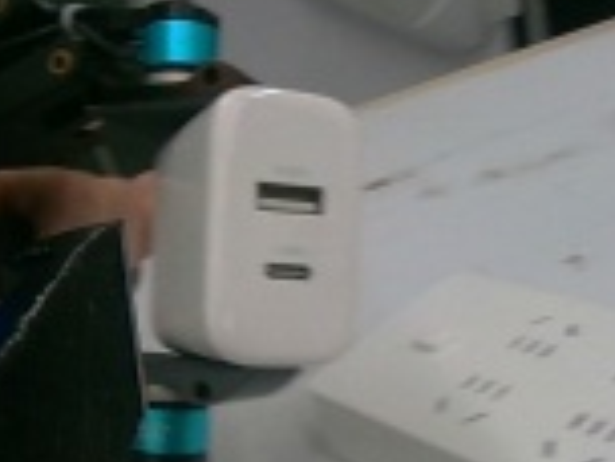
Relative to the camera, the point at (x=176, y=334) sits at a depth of 15.4 cm.
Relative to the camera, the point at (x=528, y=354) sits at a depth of 28.6 cm.
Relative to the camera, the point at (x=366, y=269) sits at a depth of 44.0 cm.
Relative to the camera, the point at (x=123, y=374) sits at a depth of 10.5 cm.
